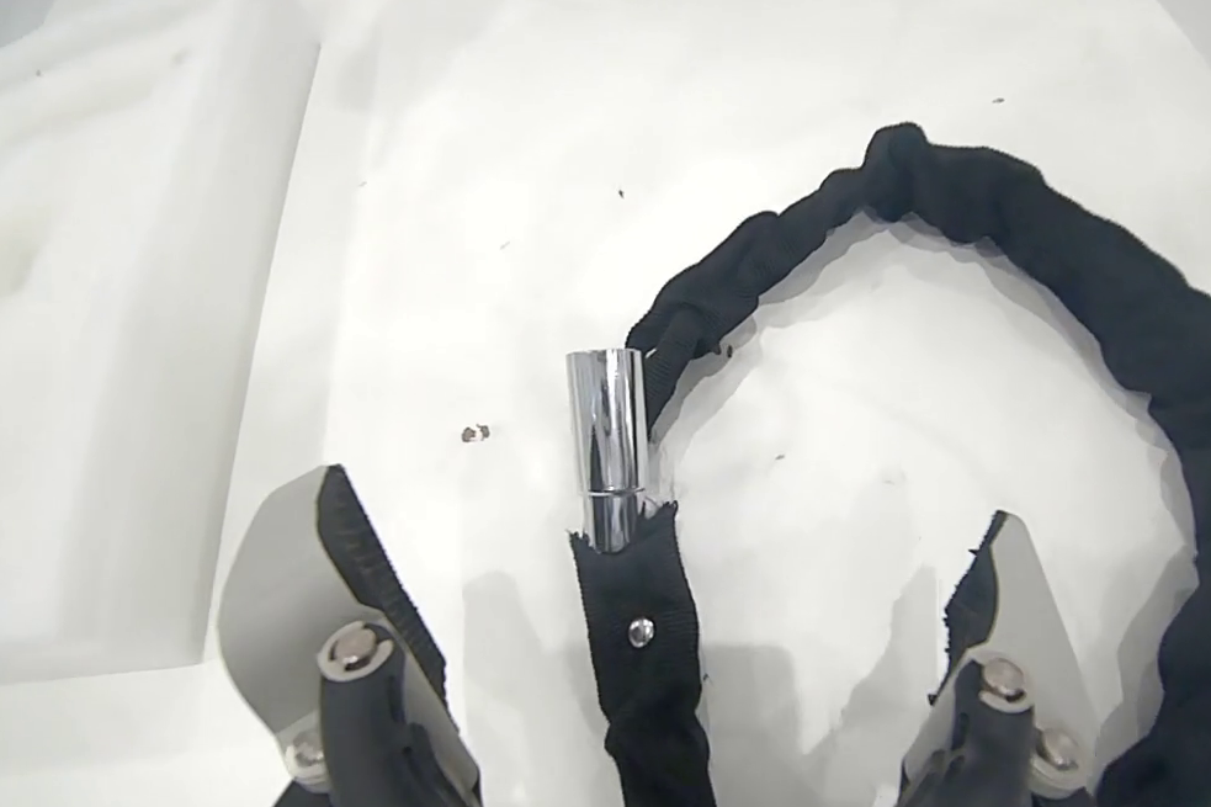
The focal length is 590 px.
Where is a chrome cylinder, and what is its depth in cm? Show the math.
Position in the image: (605, 439)
Edges: (603, 349), (620, 549)
Size in the image = √((620 - 603)² + (549 - 349)²) = 201 px
Actual size ≈ 4.9 cm
Distance from the camera = focal length · actual size / size in the image = 590 · 4.9 / 201 = 14.4 cm
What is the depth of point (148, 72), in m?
0.235
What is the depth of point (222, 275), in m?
0.205
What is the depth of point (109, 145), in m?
0.219
